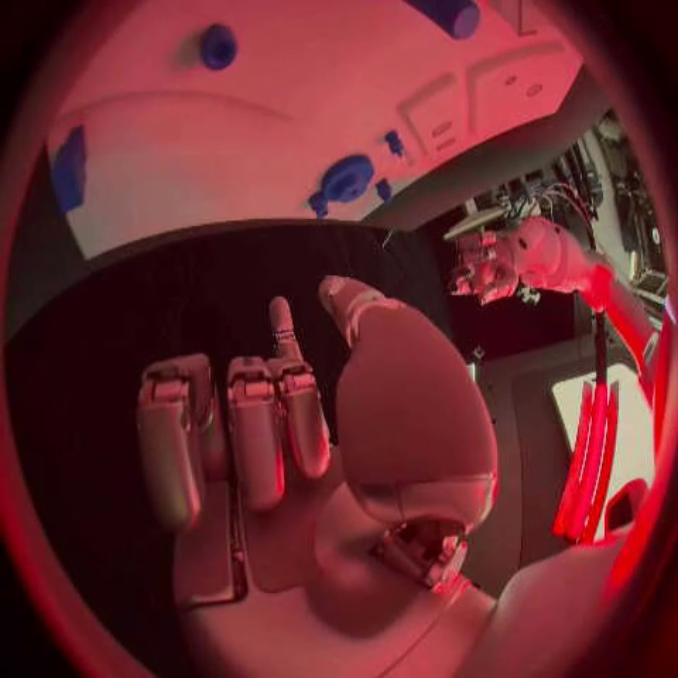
Say which is more distant from the camera: pixel (x=478, y=184) or pixel (x=495, y=359).

pixel (x=495, y=359)

Compute the depth of pixel (x=287, y=151) in camera coordinates. Answer in mm.

around 118 millimetres

Which one's nearer, pixel (x=319, y=185) or pixel (x=216, y=208)?

pixel (x=216, y=208)

Can you tell how far pixel (x=369, y=212) is from the camera in mm?

around 333 millimetres

Need depth of pixel (x=315, y=134) from the camera. Answer in mm.

around 113 millimetres

